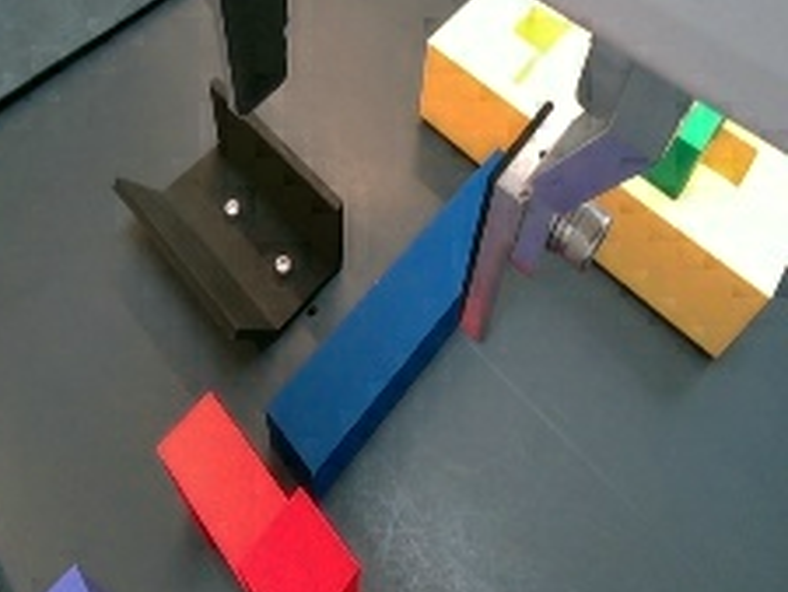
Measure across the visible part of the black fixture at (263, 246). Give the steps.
Physical size ≈ 11.9 cm
Edge pixels: (189, 169), (313, 297)
Apparent size = √((313 − 189)² + (297 − 169)²) = 178 px
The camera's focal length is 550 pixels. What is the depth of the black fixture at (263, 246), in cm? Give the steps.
Distance from the camera = focal length × physical size ÷ apparent size = 550 × 11.9 ÷ 178 = 36.8 cm
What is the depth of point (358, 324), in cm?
29.6
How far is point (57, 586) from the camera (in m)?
0.210
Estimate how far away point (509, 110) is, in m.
0.348
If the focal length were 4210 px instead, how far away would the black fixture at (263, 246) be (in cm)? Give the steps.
Distance from the camera = focal length × physical size ÷ apparent size = 4210 × 11.9 ÷ 178 = 281.5 cm
